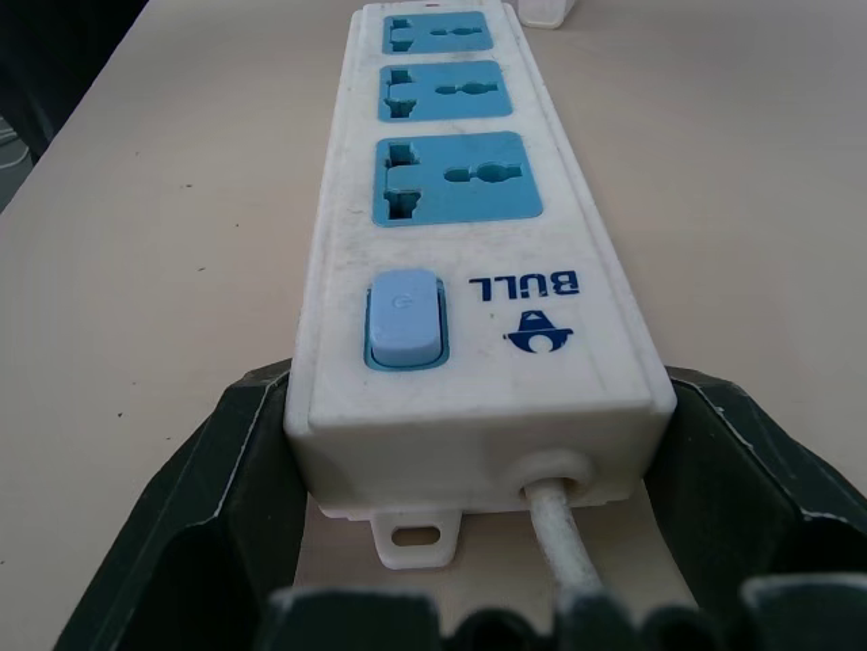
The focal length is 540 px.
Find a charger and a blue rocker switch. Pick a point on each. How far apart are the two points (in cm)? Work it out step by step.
Charger: pixel (480, 373), depth ~ 7.6 cm
Blue rocker switch: pixel (404, 332), depth ~ 7.8 cm
Difference across the image ~ 1.2 cm
Depth difference = 7.8 - 7.6 = 0.2 cm
Distance = sqrt(difference across the image**2 + depth difference**2) = sqrt(1.2**2 + 0.2**2) = 1.2 cm
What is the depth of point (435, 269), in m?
0.091
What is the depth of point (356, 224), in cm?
10.1
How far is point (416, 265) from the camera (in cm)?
9.2
